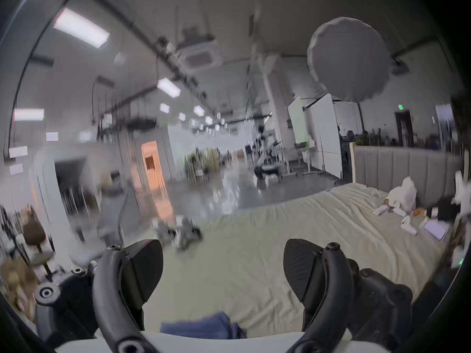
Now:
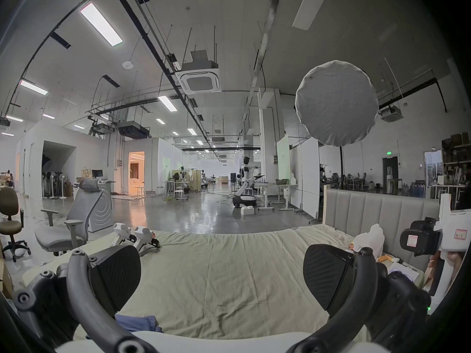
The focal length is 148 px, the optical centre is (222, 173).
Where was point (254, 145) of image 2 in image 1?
[263, 113]
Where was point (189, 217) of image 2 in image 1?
[213, 197]
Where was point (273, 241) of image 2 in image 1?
[312, 206]
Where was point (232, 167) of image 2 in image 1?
[245, 139]
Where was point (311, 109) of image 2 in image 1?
[326, 67]
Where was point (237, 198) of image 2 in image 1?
[258, 169]
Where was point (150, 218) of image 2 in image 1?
[175, 206]
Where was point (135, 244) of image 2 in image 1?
[176, 238]
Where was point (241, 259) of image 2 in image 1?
[288, 230]
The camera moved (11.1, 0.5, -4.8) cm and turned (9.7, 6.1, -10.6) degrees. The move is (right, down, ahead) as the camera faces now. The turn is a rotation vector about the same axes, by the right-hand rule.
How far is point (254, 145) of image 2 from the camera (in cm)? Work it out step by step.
In image 1: (263, 113)
Lens distortion: small
With the camera's turn undone = (263, 113) rotated by (-9.7, -6.1, 10.6) degrees = (252, 148)
Parallax in y = 148 - 145 = 3 px, too small to triangulate
Depth by eye ≈ 768.6 cm
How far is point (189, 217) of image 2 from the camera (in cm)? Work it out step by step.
In image 1: (213, 197)
Lens distortion: small
With the camera's turn undone = (213, 197) rotated by (-9.7, -6.1, 10.6) degrees = (189, 220)
Parallax in y = 220 - 217 = 3 px, too small to triangulate
Depth by eye ≈ 349.6 cm
